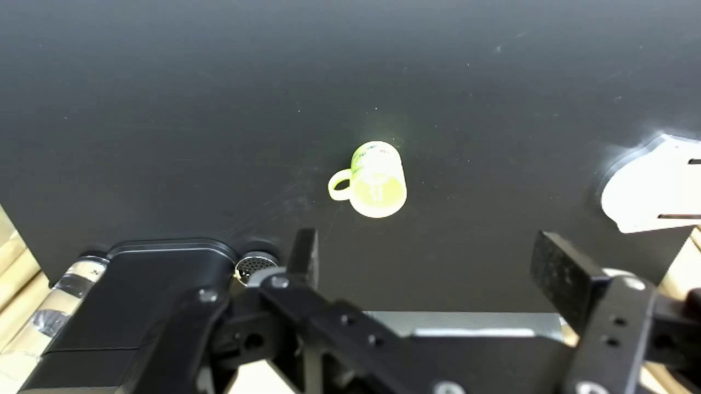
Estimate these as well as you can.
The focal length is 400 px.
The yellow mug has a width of 10.8 cm.
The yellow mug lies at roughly 65.4 cm from the camera.
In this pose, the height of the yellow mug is 10.2 cm.
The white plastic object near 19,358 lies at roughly 66.6 cm from the camera.
